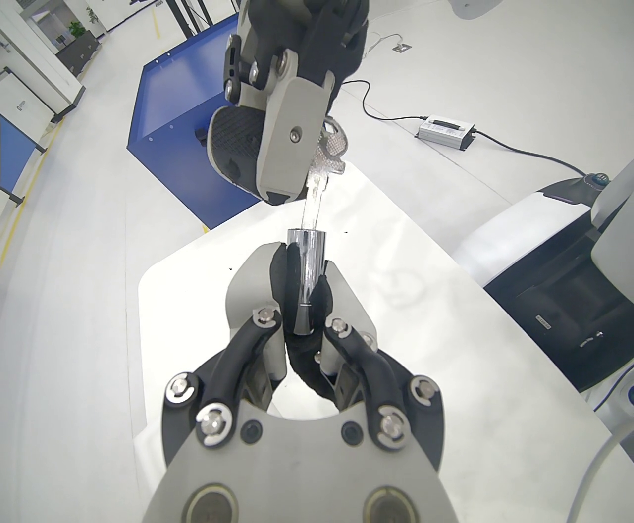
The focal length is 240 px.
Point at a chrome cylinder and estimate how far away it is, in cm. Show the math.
Position in the image: (307, 244)
Edges: (305, 335), (306, 229)
Apparent size = √((306 - 305)² + (335 - 229)²) = 106 px
Actual size ≈ 4.9 cm
Distance from the camera = focal length · actual size / apparent size = 240 · 4.9 / 106 = 11.1 cm
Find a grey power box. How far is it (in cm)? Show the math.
Position in the image: (452, 133)
Edges: (421, 124), (473, 138)
Apparent size = √((473 - 421)² + (138 - 124)²) = 54 px
Actual size ≈ 28.5 cm
Distance from the camera = focal length · actual size / apparent size = 240 · 28.5 / 54 = 126.7 cm
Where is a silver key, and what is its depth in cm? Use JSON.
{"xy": [327, 162], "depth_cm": 11.7}
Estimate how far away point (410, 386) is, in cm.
7.2
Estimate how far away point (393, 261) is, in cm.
41.3
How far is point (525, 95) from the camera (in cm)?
129.0
